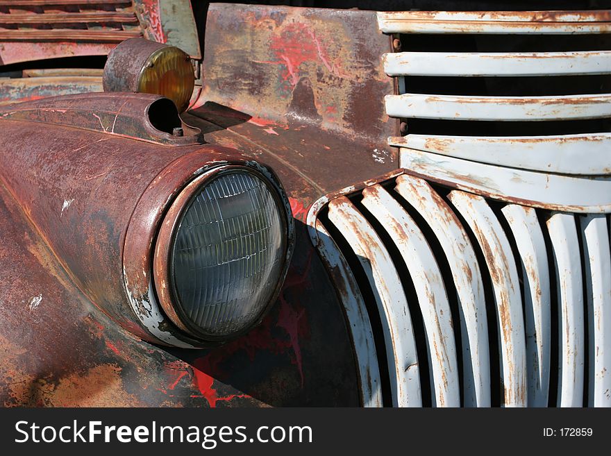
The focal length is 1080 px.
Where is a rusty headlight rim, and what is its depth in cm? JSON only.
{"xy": [170, 239], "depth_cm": 106.4}
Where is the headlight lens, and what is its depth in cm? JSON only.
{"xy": [227, 254], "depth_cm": 109.1}
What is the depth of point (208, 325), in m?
1.113
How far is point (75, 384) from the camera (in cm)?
119.6
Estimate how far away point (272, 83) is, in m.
1.552
